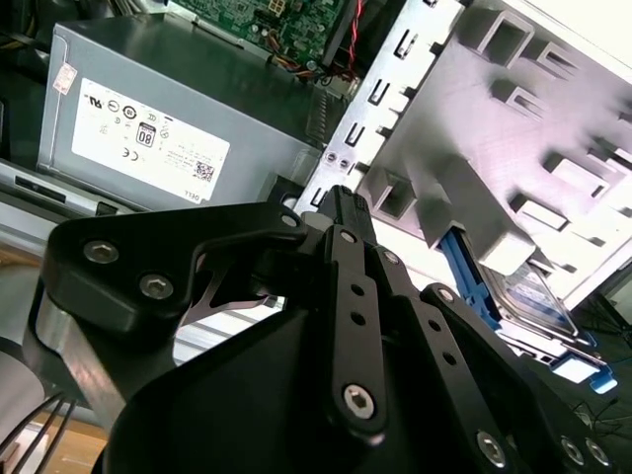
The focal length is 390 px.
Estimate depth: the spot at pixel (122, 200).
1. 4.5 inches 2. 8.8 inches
2
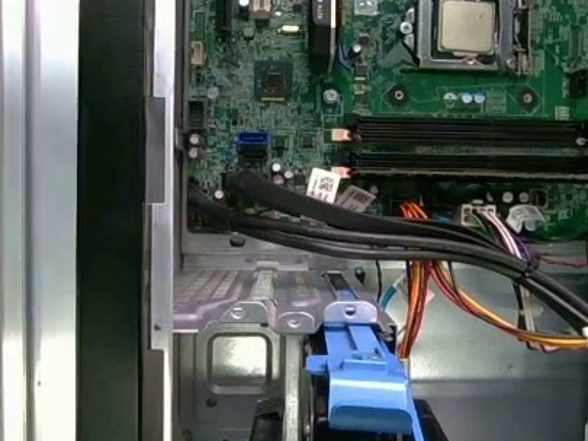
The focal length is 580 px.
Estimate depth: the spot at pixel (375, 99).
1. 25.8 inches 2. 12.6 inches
2
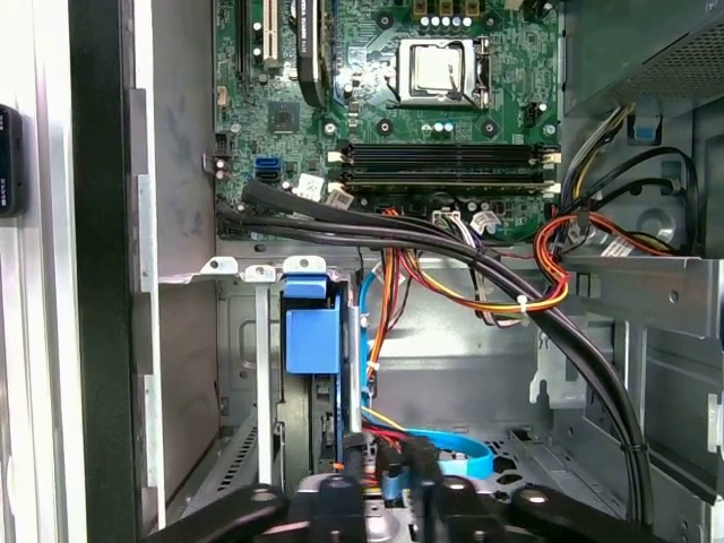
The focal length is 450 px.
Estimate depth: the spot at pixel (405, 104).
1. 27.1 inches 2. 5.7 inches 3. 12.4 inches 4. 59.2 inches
3
